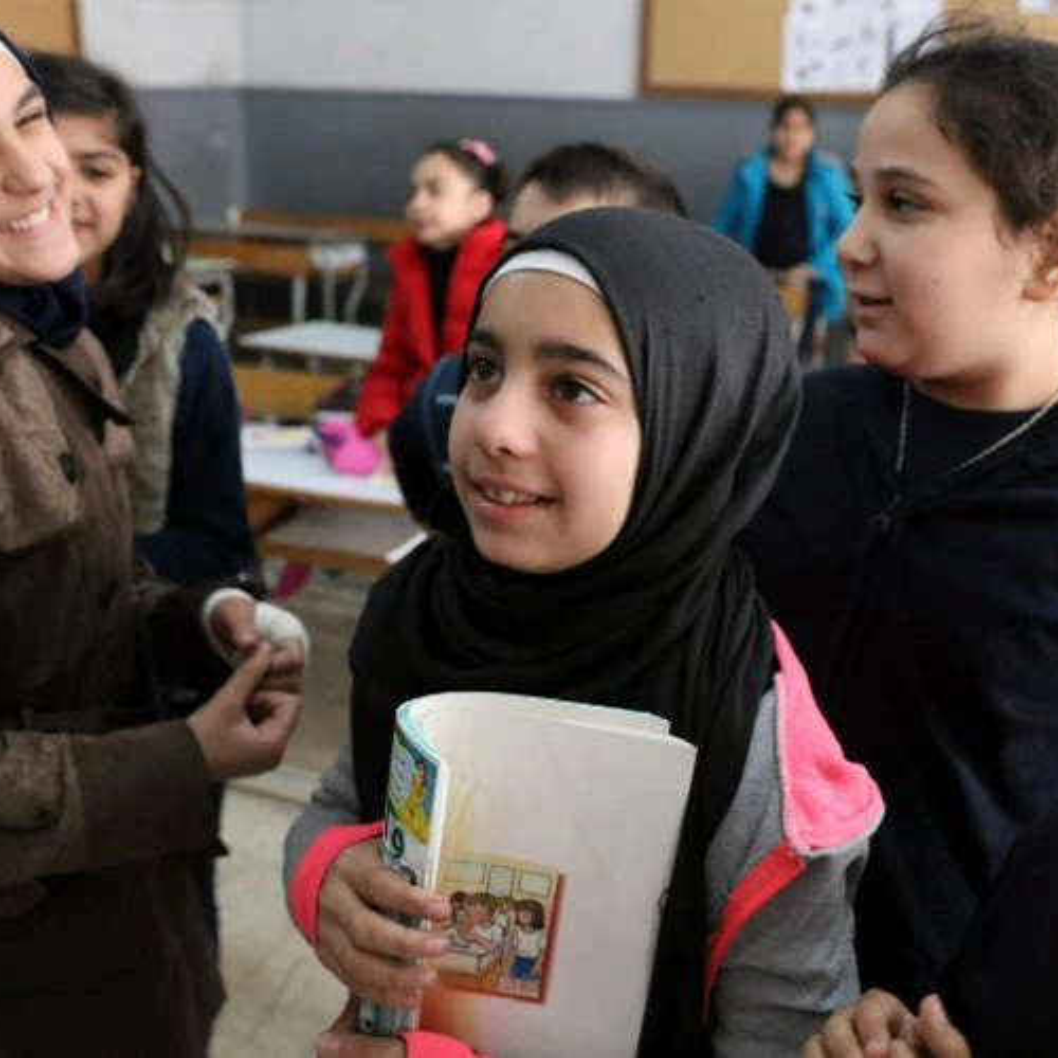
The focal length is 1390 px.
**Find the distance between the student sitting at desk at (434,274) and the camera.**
The camera is 265 cm from the student sitting at desk at (434,274).

